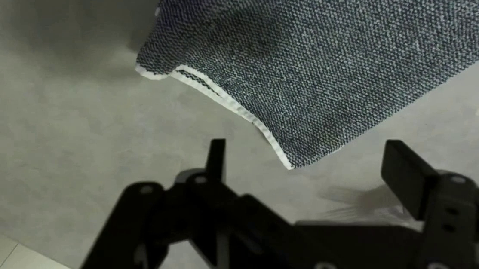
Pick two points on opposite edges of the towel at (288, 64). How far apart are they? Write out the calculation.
Real span ≈ 28.6 cm
Edge pixels: (136, 64), (470, 64)
Span in the image = 470 − 136 = 334 px
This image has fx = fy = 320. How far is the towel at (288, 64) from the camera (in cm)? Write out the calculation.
Distance from the camera = focal length × real span ÷ span in the image = 320 × 28.6 ÷ 334 = 27.4 cm
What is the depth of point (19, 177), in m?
0.441
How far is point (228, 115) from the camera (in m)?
0.362
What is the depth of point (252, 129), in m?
0.372
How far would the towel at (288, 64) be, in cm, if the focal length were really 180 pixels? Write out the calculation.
Distance from the camera = focal length × real span ÷ span in the image = 180 × 28.6 ÷ 334 = 15.4 cm
